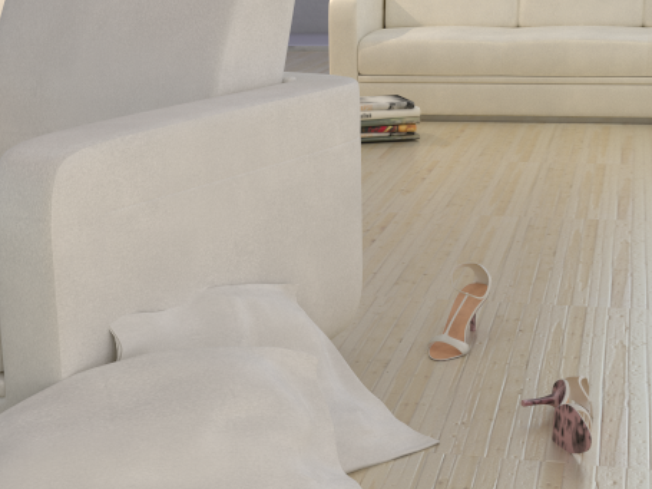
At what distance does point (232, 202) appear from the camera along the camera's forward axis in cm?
214

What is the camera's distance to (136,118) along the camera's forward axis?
6.64 feet

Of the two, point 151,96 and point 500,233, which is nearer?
point 151,96

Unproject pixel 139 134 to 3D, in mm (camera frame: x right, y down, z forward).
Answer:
(-283, -168, 1929)

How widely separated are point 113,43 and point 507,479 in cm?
111

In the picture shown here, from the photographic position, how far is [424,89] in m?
5.67

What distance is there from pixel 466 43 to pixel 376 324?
9.76 ft

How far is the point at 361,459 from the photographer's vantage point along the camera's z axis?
2094 millimetres

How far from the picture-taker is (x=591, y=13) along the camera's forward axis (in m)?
5.95

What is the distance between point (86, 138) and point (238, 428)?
1.58 ft

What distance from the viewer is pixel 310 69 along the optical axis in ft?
25.7

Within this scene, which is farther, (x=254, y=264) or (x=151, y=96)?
(x=151, y=96)

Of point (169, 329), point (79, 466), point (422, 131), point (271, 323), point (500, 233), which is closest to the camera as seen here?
point (79, 466)

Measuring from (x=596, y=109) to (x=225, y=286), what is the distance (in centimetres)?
369

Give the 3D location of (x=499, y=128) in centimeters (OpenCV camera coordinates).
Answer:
(75, -50, 548)

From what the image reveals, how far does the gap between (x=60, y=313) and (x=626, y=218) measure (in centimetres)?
235

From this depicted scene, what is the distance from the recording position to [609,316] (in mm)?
2874

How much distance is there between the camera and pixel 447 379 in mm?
2498

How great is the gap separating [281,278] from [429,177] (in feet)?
7.37

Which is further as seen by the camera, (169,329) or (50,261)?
(169,329)

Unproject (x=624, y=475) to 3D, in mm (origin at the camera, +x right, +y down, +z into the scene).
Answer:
(480, 372, 2055)

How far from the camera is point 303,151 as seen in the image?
2.30m

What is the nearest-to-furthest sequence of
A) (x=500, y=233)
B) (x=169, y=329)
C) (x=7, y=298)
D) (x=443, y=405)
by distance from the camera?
(x=7, y=298) < (x=169, y=329) < (x=443, y=405) < (x=500, y=233)
